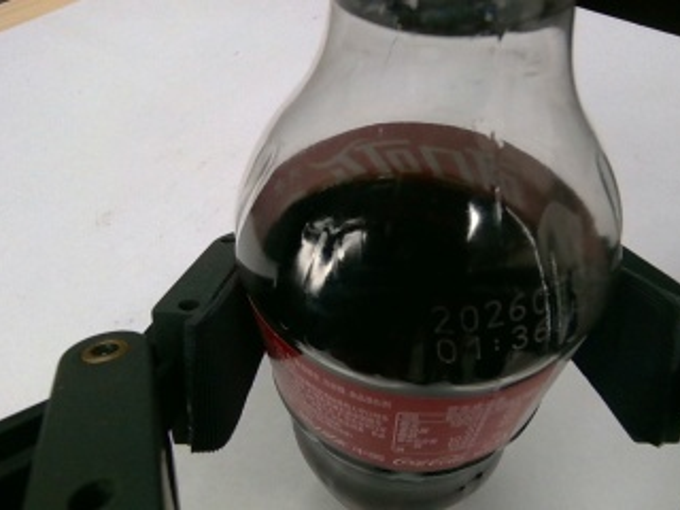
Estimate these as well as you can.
### If I'm looking through this camera, how far away is the bottle @ column 428, row 264? (Unit: centimetres) Just the number.
6.6

### If I drew a straight line from the bottle @ column 428, row 264 to the spot at column 39, row 79, how long would it be? (Unit: centimetres) Just the number.
35.4

### How far is it from the spot at column 79, row 247 over to the spot at column 130, row 324? (Unit: centimetres) Just the number.
5.6

### Report the depth value at the spot at column 294, row 472. (Unit: centimetres) Just the number.
16.8

